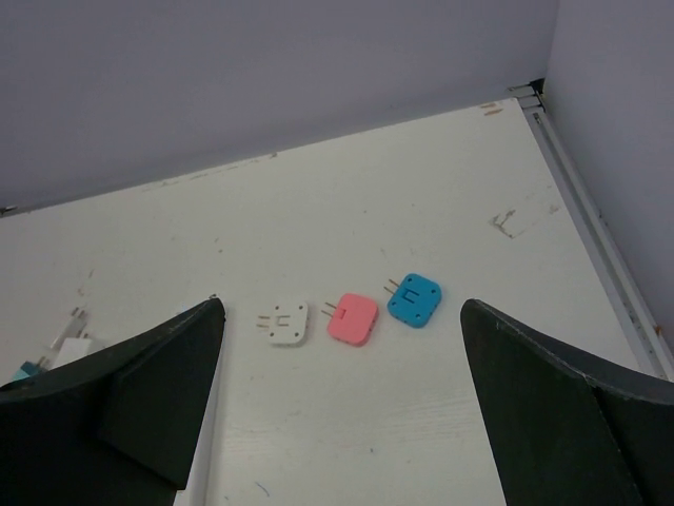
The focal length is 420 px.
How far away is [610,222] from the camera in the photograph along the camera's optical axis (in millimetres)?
558

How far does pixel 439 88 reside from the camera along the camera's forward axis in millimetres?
722

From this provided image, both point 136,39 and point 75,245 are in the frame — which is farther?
point 75,245

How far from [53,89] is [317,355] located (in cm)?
63.0

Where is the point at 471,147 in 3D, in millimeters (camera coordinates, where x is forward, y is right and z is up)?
(675, 205, 184)

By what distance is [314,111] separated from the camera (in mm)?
748

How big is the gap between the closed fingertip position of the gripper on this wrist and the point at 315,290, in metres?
0.46

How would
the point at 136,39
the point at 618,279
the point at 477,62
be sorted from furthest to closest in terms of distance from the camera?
the point at 477,62
the point at 136,39
the point at 618,279

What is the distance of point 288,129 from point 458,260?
41.7cm

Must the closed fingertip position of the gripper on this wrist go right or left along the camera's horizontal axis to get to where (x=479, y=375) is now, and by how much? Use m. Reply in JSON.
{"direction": "right", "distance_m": 0.044}

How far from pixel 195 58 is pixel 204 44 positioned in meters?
0.03

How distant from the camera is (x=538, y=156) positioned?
63.4 cm

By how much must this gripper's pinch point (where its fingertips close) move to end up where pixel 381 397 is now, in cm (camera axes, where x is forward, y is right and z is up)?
(35.1, 4.5, -14.9)

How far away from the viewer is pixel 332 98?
729 mm

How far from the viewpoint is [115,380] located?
0.264ft

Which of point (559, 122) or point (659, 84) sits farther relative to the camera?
point (559, 122)

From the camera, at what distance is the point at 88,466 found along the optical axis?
0.237 feet

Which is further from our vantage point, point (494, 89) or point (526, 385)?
point (494, 89)

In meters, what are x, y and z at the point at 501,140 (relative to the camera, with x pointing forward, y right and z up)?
(0.667, 0.253, 0.192)

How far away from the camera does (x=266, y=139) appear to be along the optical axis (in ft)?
2.61

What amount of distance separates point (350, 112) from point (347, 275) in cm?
32.9

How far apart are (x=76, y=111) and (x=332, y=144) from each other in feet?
1.50

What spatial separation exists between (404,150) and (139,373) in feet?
2.19

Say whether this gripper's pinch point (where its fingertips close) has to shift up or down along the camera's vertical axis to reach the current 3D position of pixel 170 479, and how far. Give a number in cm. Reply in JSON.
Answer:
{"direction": "down", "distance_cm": 3.8}

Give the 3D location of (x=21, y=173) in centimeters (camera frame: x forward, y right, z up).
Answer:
(84.2, -66.7, 17.7)

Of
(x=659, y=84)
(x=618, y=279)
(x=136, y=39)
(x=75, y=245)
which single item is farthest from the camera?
(x=75, y=245)

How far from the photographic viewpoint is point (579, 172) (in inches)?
24.18
